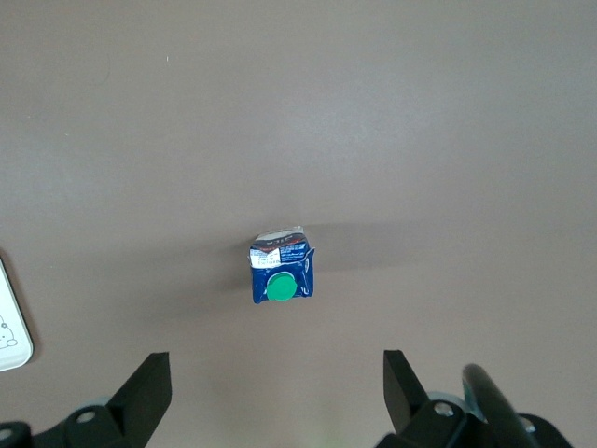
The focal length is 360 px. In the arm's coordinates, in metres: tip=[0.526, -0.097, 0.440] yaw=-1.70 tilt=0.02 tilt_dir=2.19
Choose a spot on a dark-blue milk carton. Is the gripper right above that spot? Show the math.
Dark-blue milk carton: at (281, 254)
Where the gripper would land: (292, 250)
Offset right in the picture ≈ -0.013 m
Offset up in the picture ≈ -0.004 m
Picture right, in the arm's axes = (cos(yaw), sin(yaw)) = (cos(-1.70), sin(-1.70)) = (-0.129, -0.992)
Picture up, in the arm's axes = (-sin(yaw), cos(yaw)) = (0.992, -0.129)
Move = offset right × picture right + offset up × picture up = -0.013 × (-0.129, -0.992) + (-0.004) × (0.992, -0.129) = (-0.002, 0.013) m
New position = tip + move = (0.526, -0.097) + (-0.002, 0.013) = (0.524, -0.084) m
Distance to move = √((-0.002)² + 0.013²) = 0.013 m
Lined up (within 0.02 m)? 0.013 < 0.02, so yes
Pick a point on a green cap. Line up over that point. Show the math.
Green cap: at (281, 289)
Where the gripper would land: (292, 250)
Offset right in the picture ≈ -0.014 m
Offset up in the picture ≈ -0.043 m
Picture right, in the arm's axes = (cos(yaw), sin(yaw)) = (cos(-1.70), sin(-1.70)) = (-0.129, -0.992)
Picture up, in the arm's axes = (-sin(yaw), cos(yaw)) = (0.992, -0.129)
Move = offset right × picture right + offset up × picture up = -0.014 × (-0.129, -0.992) + (-0.043) × (0.992, -0.129) = (-0.041, 0.019) m
New position = tip + move = (0.526, -0.097) + (-0.041, 0.019) = (0.485, -0.078) m
Distance to move = √((-0.041)² + 0.019²) = 0.045 m
Lined up to begin with (within 0.02 m)? 0.045 ≥ 0.02, so no
